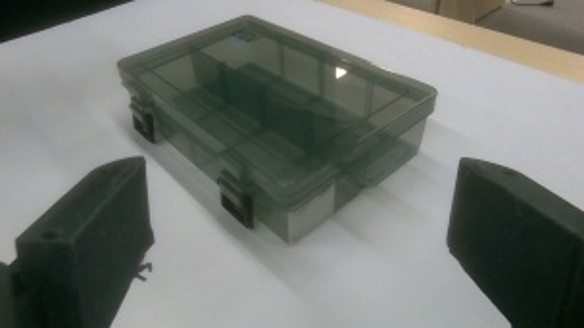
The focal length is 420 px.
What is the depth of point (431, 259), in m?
0.229
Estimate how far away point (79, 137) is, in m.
0.342
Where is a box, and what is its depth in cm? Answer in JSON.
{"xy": [294, 121], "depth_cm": 29.4}
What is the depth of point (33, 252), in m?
0.064
